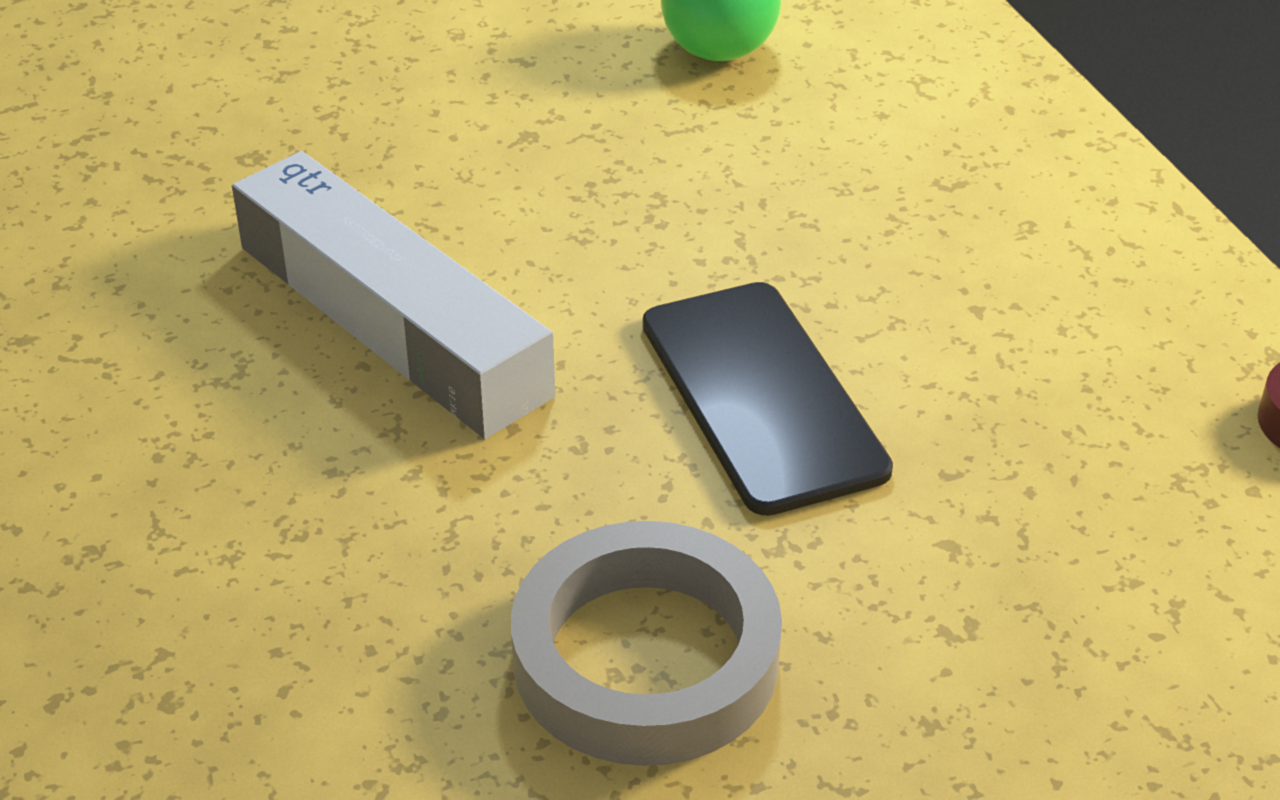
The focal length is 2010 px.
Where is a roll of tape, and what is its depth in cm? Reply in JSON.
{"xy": [646, 716], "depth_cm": 74.6}
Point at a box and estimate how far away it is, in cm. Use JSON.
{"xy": [397, 293], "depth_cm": 90.4}
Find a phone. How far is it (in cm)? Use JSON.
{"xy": [766, 399], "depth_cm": 89.9}
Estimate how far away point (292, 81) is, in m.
1.102
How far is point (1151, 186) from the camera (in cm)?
103.2
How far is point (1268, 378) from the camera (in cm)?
89.4
